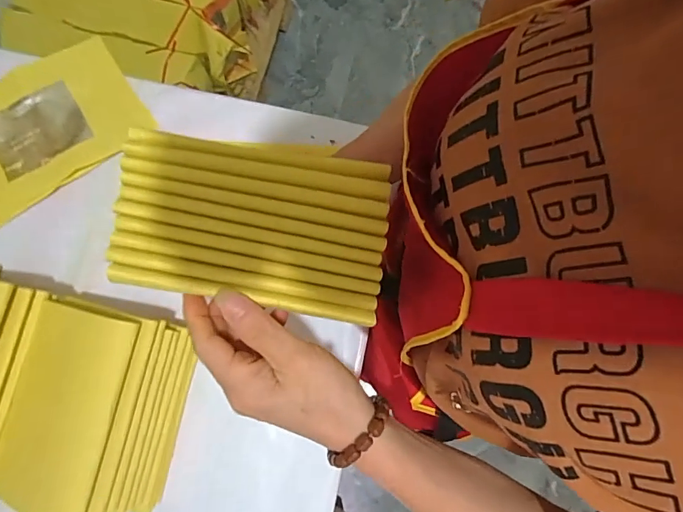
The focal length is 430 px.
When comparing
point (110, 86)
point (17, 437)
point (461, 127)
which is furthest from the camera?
point (110, 86)

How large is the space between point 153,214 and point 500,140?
18.8 cm

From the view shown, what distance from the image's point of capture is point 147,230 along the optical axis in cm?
24.4

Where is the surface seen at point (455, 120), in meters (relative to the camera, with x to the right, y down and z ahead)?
(0.059, -0.070, 0.223)

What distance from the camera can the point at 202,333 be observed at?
0.828 ft

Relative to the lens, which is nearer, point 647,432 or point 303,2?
point 647,432

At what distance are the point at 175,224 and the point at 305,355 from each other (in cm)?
10.7

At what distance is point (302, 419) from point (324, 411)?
0.01m

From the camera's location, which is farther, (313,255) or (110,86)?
(110,86)

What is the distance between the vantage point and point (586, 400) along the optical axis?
0.556 feet

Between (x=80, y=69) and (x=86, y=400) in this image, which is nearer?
(x=86, y=400)

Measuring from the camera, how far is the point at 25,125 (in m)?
0.49

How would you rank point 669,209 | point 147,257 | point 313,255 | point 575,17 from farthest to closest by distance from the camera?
1. point 313,255
2. point 147,257
3. point 575,17
4. point 669,209

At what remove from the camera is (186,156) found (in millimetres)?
249

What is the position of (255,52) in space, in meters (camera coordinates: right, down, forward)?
(-0.285, -0.670, 1.417)

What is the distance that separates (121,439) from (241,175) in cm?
26.6

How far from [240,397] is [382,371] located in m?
0.26

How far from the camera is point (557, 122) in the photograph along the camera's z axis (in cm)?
17.7

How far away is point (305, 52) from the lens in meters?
1.59

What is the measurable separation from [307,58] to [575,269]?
5.234 ft

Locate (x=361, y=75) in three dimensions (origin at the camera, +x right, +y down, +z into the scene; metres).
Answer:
(0.070, -0.623, 1.495)

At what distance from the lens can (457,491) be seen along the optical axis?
25.9 cm

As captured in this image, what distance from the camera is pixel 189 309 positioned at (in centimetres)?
26.1
